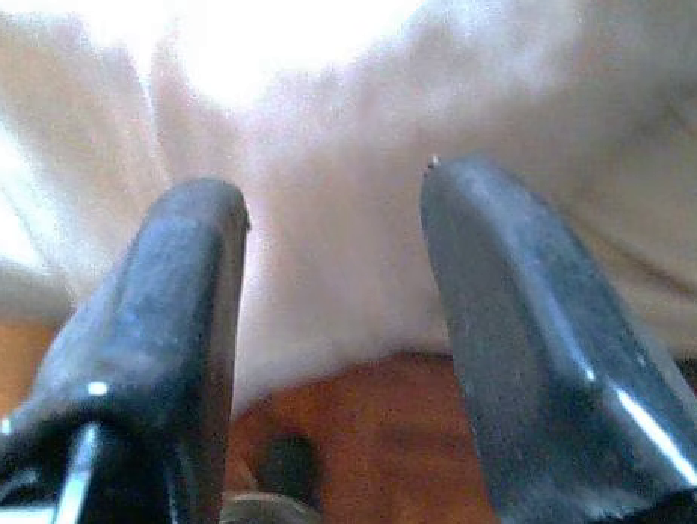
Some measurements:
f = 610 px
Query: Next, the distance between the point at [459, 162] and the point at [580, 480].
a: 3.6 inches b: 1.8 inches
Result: b
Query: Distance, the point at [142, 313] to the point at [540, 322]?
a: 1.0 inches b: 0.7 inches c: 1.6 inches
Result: c
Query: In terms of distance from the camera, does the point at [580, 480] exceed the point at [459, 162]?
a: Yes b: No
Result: b
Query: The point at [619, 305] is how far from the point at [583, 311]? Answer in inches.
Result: 0.2 inches
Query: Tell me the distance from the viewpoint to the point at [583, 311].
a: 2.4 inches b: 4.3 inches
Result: a
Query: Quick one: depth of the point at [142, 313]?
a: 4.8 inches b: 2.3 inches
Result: b
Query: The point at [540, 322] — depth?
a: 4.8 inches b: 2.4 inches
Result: b
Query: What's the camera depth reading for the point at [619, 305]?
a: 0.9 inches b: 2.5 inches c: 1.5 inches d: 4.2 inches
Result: b
